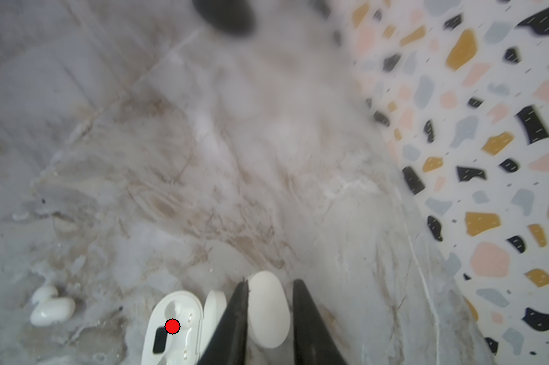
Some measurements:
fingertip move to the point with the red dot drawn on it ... left by 7.4 cm, down by 9.3 cm, forward by 3.9 cm
